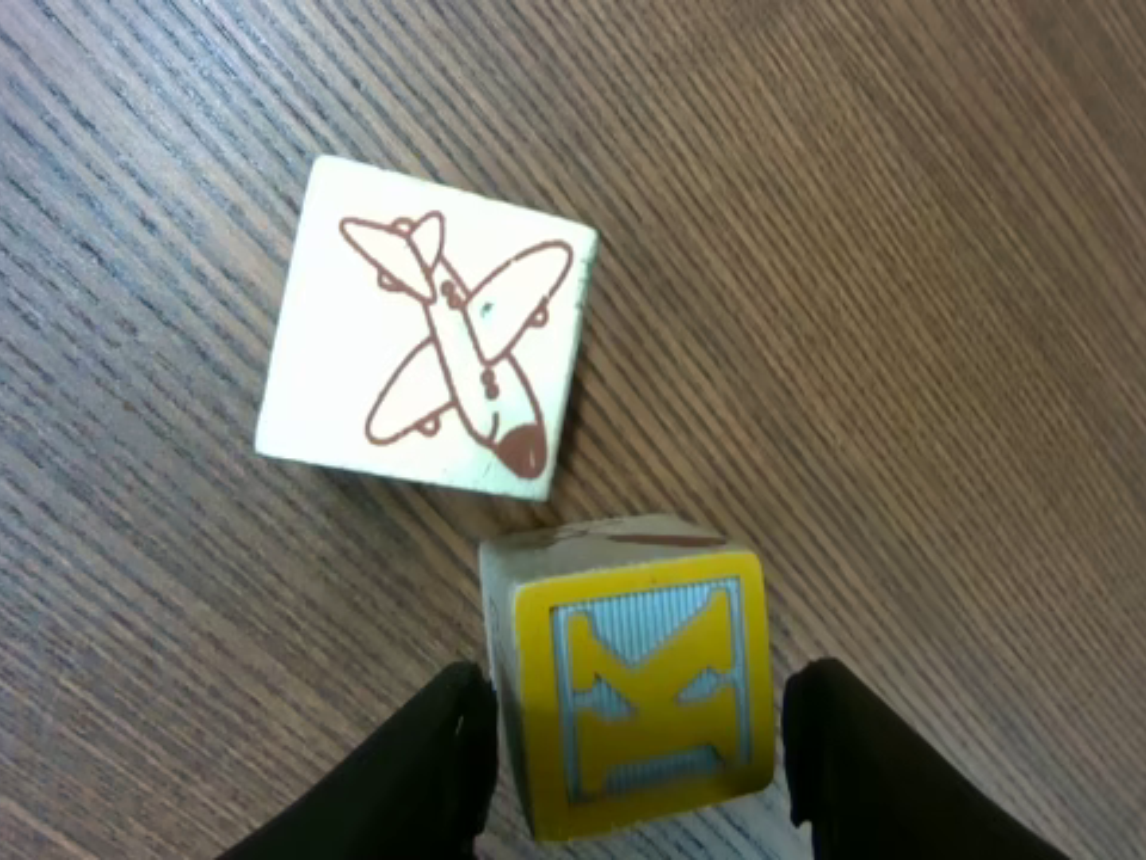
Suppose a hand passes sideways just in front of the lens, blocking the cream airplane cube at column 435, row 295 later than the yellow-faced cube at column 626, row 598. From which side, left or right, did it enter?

Right.

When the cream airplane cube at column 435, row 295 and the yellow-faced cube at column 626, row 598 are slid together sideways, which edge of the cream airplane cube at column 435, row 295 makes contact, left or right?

Right.

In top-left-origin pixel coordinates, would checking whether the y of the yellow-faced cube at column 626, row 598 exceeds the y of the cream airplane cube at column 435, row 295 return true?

Yes.

